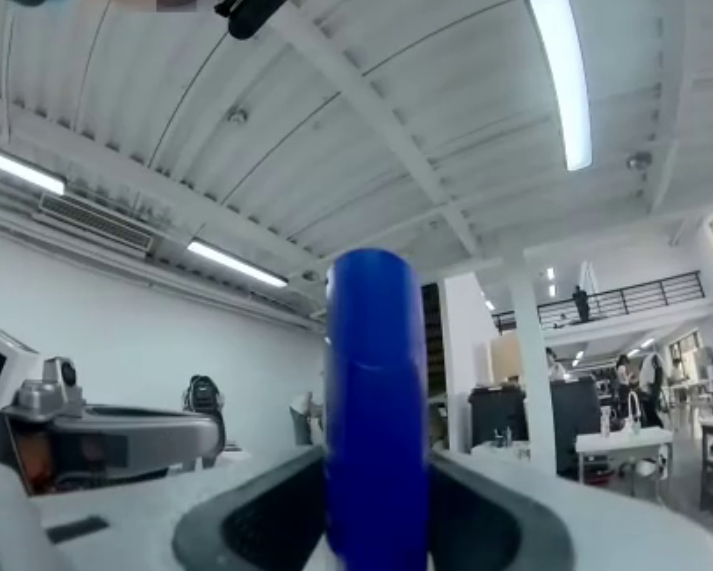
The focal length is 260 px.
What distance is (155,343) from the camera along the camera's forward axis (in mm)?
2751

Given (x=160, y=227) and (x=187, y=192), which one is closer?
(x=187, y=192)

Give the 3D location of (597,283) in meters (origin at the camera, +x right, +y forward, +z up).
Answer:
(6.238, 5.356, 0.242)

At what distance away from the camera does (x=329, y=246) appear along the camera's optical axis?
115.43 inches

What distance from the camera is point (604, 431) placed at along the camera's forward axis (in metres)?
1.317

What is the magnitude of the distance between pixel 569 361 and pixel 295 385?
7302 millimetres

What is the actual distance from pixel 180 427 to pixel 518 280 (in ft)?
8.879

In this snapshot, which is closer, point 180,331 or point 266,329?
point 180,331

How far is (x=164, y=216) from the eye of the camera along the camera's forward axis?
2358 mm

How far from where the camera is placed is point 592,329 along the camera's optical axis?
5.039 metres

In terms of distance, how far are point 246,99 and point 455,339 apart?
9.442ft

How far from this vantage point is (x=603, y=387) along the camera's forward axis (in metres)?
4.499

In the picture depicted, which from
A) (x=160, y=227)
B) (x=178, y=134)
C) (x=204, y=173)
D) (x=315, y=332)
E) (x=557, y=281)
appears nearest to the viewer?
(x=178, y=134)

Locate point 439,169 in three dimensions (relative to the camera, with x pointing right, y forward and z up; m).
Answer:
(0.619, 1.919, 0.900)

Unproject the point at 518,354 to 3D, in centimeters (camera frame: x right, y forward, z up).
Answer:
(234.8, 332.8, -95.0)

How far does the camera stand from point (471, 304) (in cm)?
373.9

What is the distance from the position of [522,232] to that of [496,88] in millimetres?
1515

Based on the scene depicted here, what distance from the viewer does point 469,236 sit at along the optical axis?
2397mm

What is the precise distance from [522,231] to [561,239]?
0.392m

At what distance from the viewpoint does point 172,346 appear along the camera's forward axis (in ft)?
9.528

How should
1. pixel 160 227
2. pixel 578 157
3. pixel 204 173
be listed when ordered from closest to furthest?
1. pixel 578 157
2. pixel 204 173
3. pixel 160 227

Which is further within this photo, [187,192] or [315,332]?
[315,332]

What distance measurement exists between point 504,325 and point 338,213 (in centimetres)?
628.4
